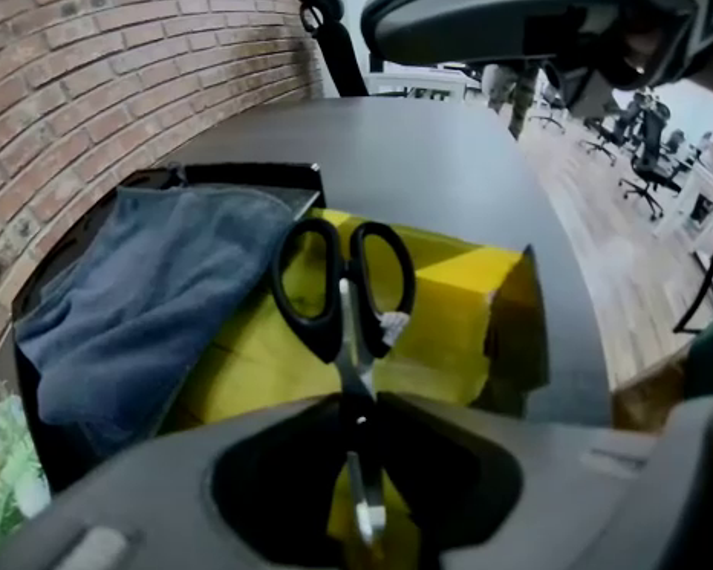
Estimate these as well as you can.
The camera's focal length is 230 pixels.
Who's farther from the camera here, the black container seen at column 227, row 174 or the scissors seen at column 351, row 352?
The black container.
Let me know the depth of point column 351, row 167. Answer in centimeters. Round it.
About 30 cm.
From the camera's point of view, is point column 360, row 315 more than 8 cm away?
Yes.
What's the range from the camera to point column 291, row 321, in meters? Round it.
About 0.10 m.
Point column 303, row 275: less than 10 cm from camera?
No.
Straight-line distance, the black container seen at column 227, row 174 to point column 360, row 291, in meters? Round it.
About 0.15 m.
